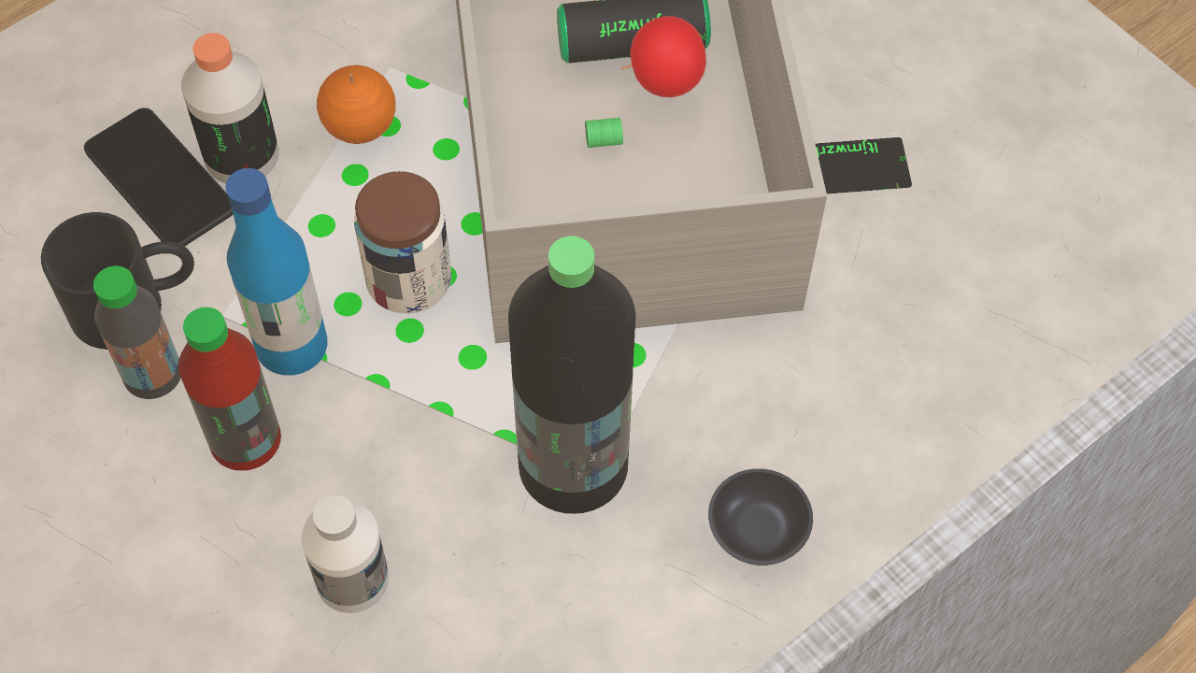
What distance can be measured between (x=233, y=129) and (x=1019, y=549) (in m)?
0.788

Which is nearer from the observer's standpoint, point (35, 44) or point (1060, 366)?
point (1060, 366)

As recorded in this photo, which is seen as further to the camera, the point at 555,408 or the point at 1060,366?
the point at 1060,366

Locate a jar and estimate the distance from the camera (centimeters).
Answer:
(403,242), 141.6 centimeters

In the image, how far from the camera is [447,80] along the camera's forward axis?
1.635 meters

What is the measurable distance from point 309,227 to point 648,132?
1.018ft

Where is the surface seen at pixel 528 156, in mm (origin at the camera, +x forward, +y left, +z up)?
(1588, 61, 158)

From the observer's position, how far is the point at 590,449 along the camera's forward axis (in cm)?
132.6

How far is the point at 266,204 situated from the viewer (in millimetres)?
1304

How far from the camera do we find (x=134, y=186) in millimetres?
1565

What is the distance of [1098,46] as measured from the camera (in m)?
1.660

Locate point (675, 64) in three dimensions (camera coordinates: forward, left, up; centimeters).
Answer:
(154.7, -6.6, 23.3)

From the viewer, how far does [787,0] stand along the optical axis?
168.4cm

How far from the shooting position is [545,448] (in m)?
1.331

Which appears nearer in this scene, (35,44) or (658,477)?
(658,477)

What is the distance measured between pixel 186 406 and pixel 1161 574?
905 mm

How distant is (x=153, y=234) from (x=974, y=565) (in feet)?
2.816

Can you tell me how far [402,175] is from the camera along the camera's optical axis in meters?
1.442
